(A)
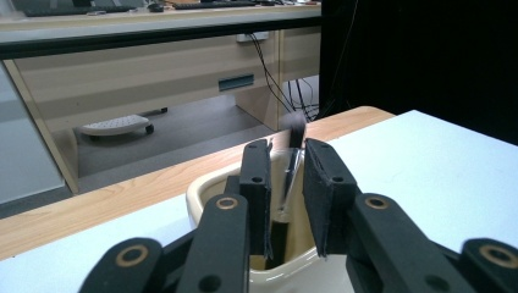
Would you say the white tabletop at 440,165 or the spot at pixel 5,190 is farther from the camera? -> The spot at pixel 5,190
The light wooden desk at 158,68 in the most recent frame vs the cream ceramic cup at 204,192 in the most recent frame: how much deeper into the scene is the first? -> 1.078 m
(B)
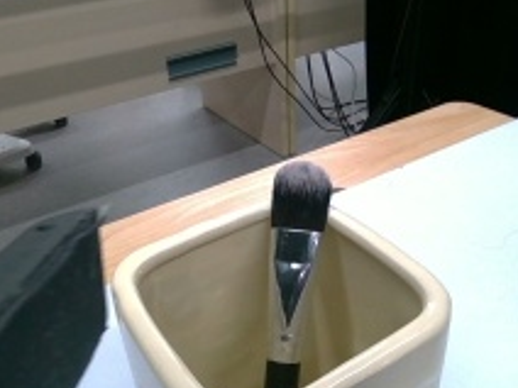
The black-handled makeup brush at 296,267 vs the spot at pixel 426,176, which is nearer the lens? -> The black-handled makeup brush at 296,267
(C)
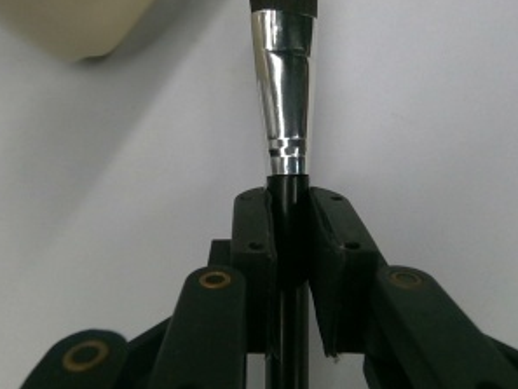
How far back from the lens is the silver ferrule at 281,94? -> 0.093 m
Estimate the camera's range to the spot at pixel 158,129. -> 0.131 m
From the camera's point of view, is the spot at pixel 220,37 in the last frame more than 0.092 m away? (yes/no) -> Yes
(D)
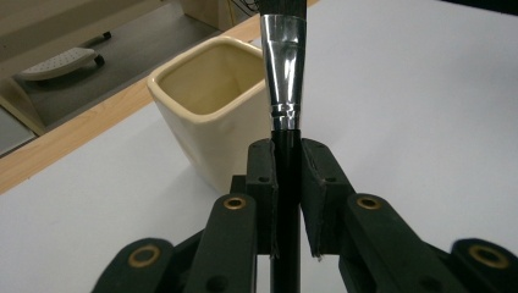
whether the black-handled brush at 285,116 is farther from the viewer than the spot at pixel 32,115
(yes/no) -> No
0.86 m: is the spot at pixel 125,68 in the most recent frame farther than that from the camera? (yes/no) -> Yes
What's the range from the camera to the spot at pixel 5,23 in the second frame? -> 1.178 m
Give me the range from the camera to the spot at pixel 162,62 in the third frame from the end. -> 1.417 m
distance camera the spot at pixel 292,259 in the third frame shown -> 0.093 m
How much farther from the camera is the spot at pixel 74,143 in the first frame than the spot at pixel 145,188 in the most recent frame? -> 1.377 m
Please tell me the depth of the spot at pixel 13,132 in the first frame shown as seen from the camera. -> 1.030 m
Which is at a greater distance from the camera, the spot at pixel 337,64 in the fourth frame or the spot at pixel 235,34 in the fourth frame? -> The spot at pixel 235,34 in the fourth frame
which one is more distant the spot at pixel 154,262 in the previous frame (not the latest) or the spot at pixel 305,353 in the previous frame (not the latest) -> The spot at pixel 154,262 in the previous frame (not the latest)
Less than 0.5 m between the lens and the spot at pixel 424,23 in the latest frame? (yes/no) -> Yes
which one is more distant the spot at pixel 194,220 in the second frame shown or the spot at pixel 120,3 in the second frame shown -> The spot at pixel 120,3 in the second frame shown
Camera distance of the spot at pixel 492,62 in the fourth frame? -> 0.312 m
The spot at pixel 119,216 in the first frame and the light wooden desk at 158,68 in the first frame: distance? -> 1.072 m
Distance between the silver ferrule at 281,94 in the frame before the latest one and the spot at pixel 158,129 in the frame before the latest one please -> 0.056 m
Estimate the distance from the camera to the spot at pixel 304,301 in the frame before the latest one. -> 0.091 m
